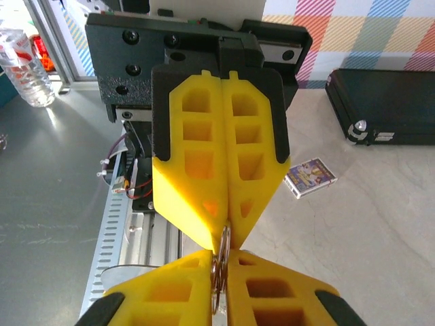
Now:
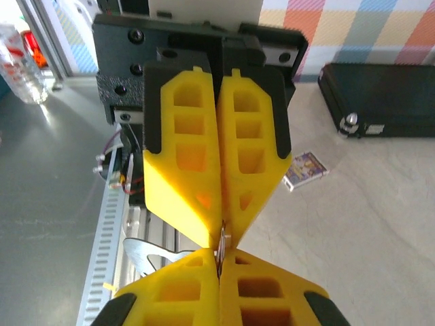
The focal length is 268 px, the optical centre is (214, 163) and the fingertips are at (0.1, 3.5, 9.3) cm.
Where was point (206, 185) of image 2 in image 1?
[213, 192]
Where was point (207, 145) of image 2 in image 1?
[215, 152]
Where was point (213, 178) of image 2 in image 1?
[219, 186]
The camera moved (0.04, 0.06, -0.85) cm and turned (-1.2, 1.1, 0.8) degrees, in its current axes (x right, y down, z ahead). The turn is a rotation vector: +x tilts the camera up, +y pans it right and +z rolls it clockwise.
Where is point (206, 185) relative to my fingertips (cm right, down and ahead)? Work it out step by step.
Same point in image 1: (213, 192)
Lens distortion: small
Without the rotation = (213, 192) rotated by (1.2, -1.1, -0.8) degrees = (208, 186)
Parallax in x = 208 - 206 = 2 px, too small to triangulate
Estimated depth ≈ 8.8 cm
Right of the camera = (x - centre x) * depth / focal length = (206 - 214) * 8.8 / 268 = -0.3 cm
Down from the camera = (y - centre y) * depth / focal length = (185 - 163) * 8.8 / 268 = 0.7 cm
Offset = (right, down, depth) - fingertips = (-0.3, 0.7, 8.8) - (0.1, 3.5, 9.3) = (-0.4, -2.8, -0.5) cm
Between the fingers? no
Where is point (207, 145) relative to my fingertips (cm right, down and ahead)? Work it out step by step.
Same point in image 1: (215, 152)
Lens distortion: small
Without the rotation = (215, 152) rotated by (1.2, -1.1, -0.8) degrees = (210, 146)
Parallax in x = 210 - 207 = 3 px, too small to triangulate
Estimated depth ≈ 9.2 cm
Right of the camera = (x - centre x) * depth / focal length = (207 - 214) * 9.2 / 268 = -0.2 cm
Down from the camera = (y - centre y) * depth / focal length = (145 - 163) * 9.2 / 268 = -0.6 cm
Offset = (right, down, depth) - fingertips = (-0.2, -0.6, 9.2) - (0.1, 3.5, 9.3) = (-0.3, -4.1, -0.1) cm
Between the fingers? no
